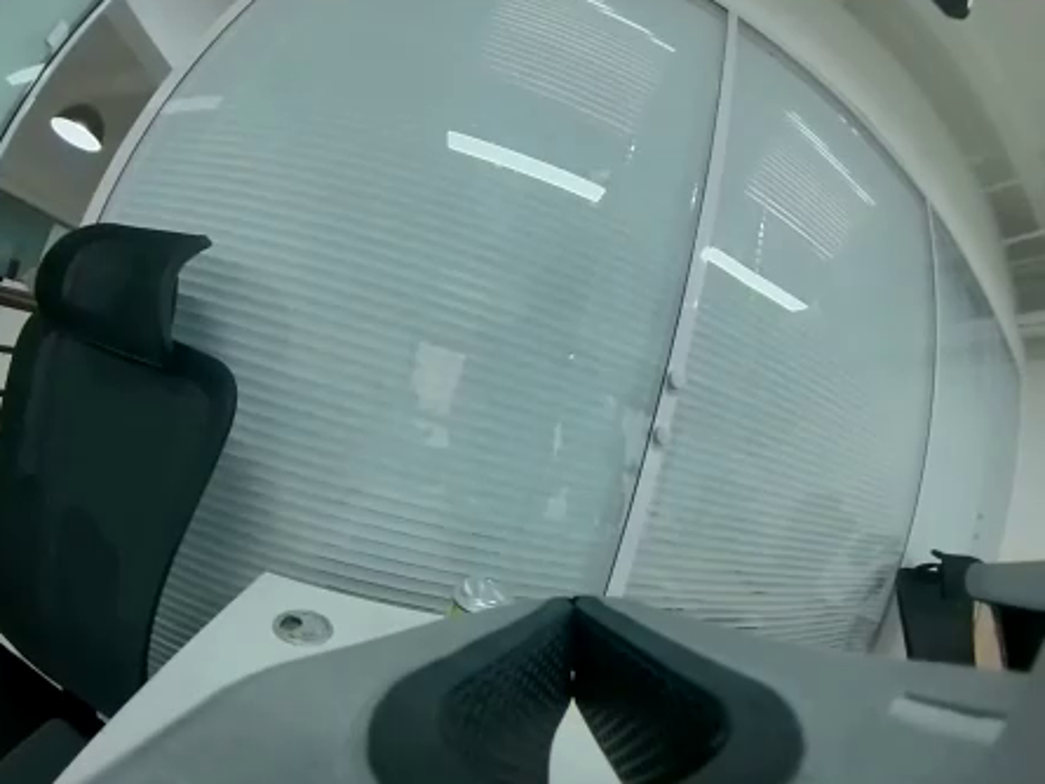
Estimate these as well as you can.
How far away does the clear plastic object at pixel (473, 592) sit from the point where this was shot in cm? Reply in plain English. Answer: Seen from the camera, the clear plastic object at pixel (473, 592) lies at a depth of 30.8 centimetres.
